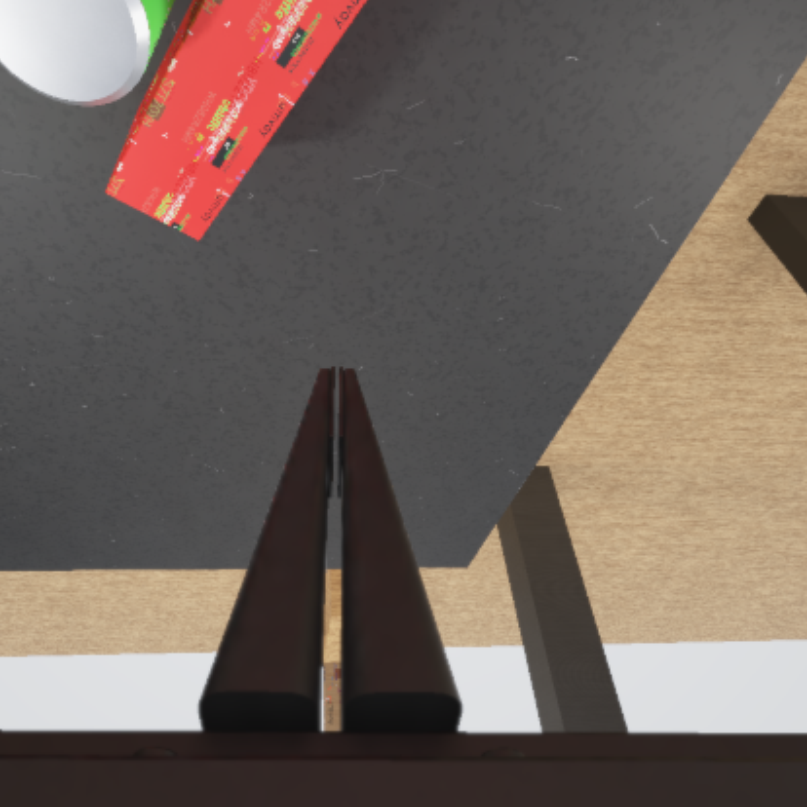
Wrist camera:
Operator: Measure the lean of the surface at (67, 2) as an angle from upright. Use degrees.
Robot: 90
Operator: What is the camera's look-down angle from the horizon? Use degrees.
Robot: 36
